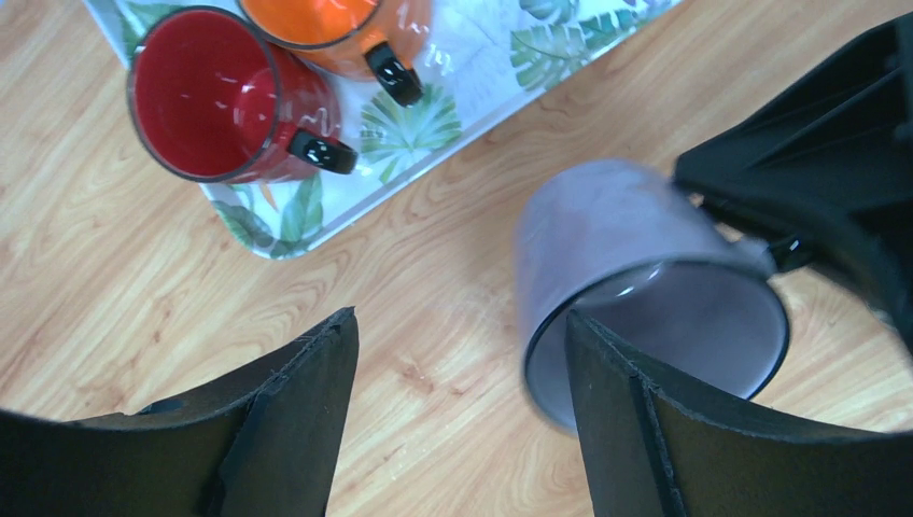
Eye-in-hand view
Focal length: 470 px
<question>Please state whether the orange mug seen at [360, 38] is down or up from the handle seen at [331, 156] in the image frame.</question>
<answer>Up</answer>
<question>where is the leaf-print tray seen at [505, 45] relative to the red mug seen at [236, 115] in camera left/right, up/down, forward/back terms?</question>
<answer>Right: 18.0 cm, then up: 3.8 cm, then back: 1.8 cm</answer>
<question>quick one: does the leaf-print tray seen at [505, 45] move right or left to get to the handle seen at [331, 156]?</question>
<answer>Left</answer>
<question>Would a leftward move of the gripper carry it away from the orange mug seen at [360, 38]? Write 1 for yes and 0 for no.</question>
<answer>0</answer>
